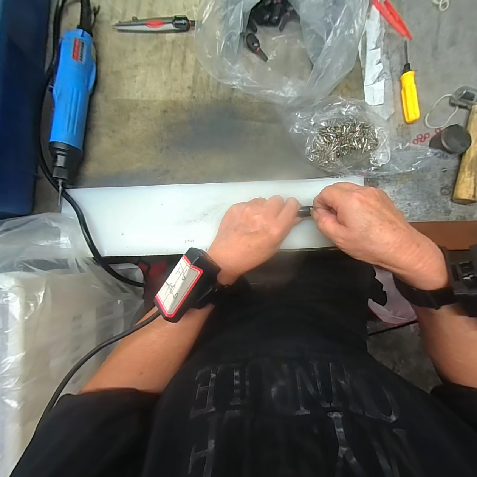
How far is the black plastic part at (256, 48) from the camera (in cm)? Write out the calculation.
Edge pixels: (249, 32), (265, 62)
Physical size across the view ≈ 4.8 cm
Size in the image = √((265 - 249)² + (62 - 32)²) = 34 px
Focal length ≈ 210 px
Distance = focal length · physical size / size in the image = 210 · 4.8 / 34 = 29.6 cm
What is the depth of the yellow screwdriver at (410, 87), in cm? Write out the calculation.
Edge pixels: (404, 41), (415, 122)
Physical size across the view ≈ 11.5 cm
Size in the image = √((415 - 404)² + (122 - 41)²) = 82 px
Distance = focal length · physical size / size in the image = 210 · 11.5 / 82 = 29.5 cm
